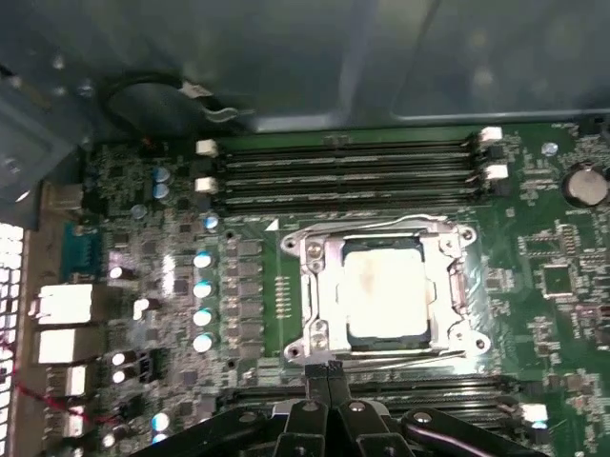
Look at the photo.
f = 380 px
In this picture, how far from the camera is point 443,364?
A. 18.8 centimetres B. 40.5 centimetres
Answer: A. 18.8 centimetres
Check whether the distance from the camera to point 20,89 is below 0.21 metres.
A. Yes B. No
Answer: A. Yes
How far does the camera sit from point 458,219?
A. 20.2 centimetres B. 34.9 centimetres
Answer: A. 20.2 centimetres
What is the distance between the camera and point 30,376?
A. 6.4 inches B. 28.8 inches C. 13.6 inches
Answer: A. 6.4 inches
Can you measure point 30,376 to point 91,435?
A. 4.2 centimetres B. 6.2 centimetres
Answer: A. 4.2 centimetres
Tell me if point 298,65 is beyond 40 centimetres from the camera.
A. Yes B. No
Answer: B. No
